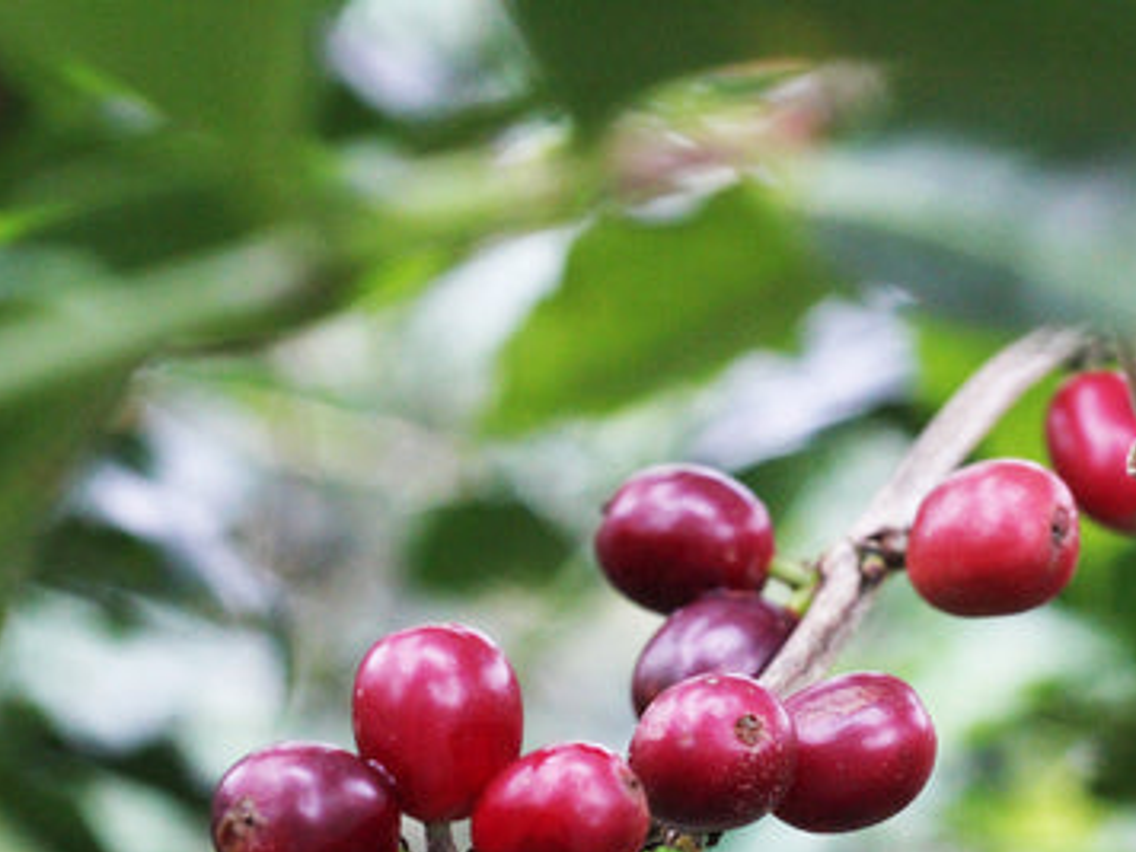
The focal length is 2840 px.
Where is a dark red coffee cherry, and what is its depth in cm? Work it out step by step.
Location: (438, 716)
Endpoints: (422, 627), (454, 818)
Apparent size = √((454 − 422)² + (818 − 627)²) = 194 px
Real size ≈ 1.6 cm
Distance = focal length × real size / apparent size = 2840 × 1.6 / 194 = 23.4 cm
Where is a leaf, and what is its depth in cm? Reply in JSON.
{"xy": [1057, 234], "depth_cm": 18.8}
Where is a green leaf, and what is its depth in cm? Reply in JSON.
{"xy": [30, 435], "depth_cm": 20.1}
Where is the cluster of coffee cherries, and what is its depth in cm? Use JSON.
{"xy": [595, 786], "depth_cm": 21.6}
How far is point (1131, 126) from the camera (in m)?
0.186
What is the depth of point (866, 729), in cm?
22.9
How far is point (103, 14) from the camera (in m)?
0.197
